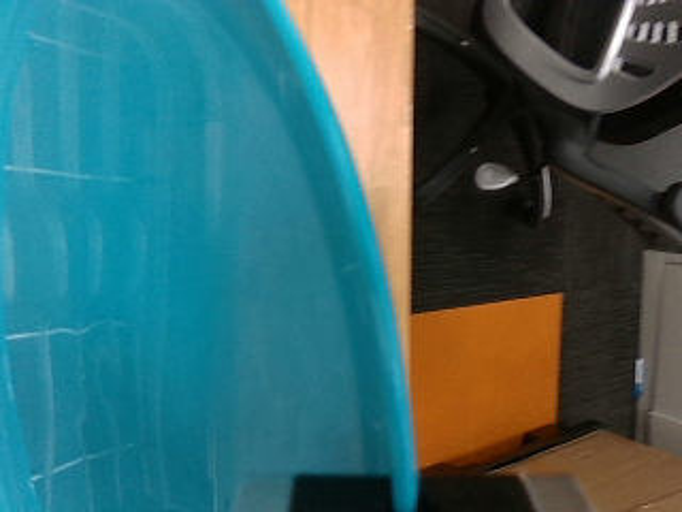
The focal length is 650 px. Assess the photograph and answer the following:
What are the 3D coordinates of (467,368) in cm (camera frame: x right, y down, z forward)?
(26.7, 26.1, 150.8)

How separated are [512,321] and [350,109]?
119.5cm

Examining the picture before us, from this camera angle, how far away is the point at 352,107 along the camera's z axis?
1.541ft

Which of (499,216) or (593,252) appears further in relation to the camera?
(593,252)

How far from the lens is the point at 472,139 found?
50.72 inches

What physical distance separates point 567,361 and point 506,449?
28.4 cm

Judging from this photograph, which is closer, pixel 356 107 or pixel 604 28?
pixel 356 107

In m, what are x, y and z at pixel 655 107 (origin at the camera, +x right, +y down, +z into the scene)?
(0.372, -0.181, 0.807)

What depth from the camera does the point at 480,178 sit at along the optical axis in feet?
3.792

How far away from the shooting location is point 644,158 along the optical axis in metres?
1.059

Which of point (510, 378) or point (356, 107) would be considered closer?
point (356, 107)

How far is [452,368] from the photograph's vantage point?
1.483 m

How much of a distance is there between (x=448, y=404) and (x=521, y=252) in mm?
396

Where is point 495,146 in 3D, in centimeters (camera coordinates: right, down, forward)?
(31.7, -24.0, 144.4)

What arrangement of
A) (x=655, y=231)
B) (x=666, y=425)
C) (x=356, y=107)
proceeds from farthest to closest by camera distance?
(x=666, y=425), (x=655, y=231), (x=356, y=107)

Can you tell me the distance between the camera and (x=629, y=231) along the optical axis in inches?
69.55

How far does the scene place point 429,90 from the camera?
1333 millimetres

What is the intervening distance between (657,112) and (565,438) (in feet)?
3.406

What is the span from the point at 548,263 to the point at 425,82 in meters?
0.577

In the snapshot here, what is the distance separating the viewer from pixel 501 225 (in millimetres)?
1509

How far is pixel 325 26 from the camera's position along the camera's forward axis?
45.0 centimetres

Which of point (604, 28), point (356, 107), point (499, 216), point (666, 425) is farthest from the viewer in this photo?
point (666, 425)

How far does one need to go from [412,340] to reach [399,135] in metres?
0.965
